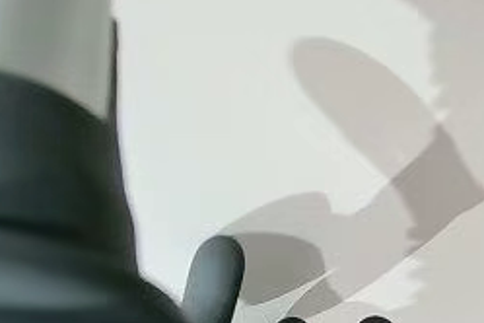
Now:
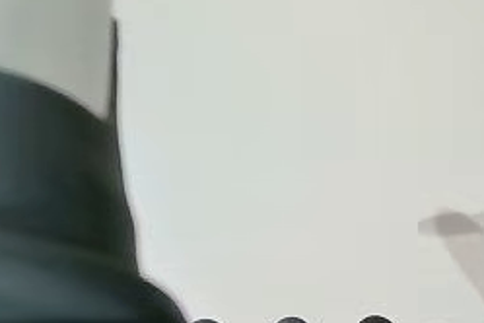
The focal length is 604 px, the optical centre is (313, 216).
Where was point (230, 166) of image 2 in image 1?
[371, 43]
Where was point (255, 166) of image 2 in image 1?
[389, 40]
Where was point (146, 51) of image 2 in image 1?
out of view
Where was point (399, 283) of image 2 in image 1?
out of view
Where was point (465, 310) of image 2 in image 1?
out of view
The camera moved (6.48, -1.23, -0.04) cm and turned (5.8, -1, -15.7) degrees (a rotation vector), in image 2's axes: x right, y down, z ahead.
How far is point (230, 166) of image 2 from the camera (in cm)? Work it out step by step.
Match in image 1: (371, 43)
Lens distortion: small
Corrected for the turn = (371, 43) rotated by (-5.8, 1, 15.7) degrees = (416, 129)
Disparity in x = 416 - 230 = 186 px
Pixels from centre = 416 - 313 = 103 px
Depth = (focal length × move right - pixels from centre × move ahead) / disparity = (604 × 6.48 - 103 × (-0.04)) / 186 = (3913.92 - (-4.12)) / 186 = 3918.04 / 186 = 21.1 cm
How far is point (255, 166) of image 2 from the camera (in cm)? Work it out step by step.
Match in image 1: (389, 40)
Lens distortion: small
Corrected for the turn = (389, 40) rotated by (-5.8, 1, 15.7) degrees = (434, 131)
Disparity in x = 434 - 255 = 179 px
Pixels from centre = 434 - 313 = 121 px
Depth = (focal length × move right - pixels from centre × move ahead) / disparity = (604 × 6.48 - 121 × (-0.04)) / 179 = (3913.92 - (-4.84)) / 179 = 3918.76 / 179 = 21.9 cm
